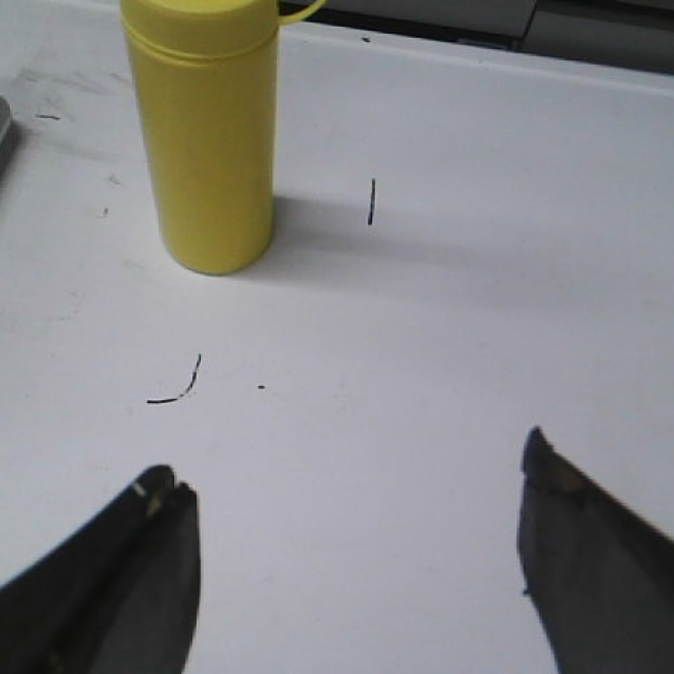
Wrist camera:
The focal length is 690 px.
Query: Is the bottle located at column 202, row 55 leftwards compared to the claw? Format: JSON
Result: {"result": true}
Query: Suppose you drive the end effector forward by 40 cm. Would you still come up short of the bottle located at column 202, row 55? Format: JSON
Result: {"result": false}
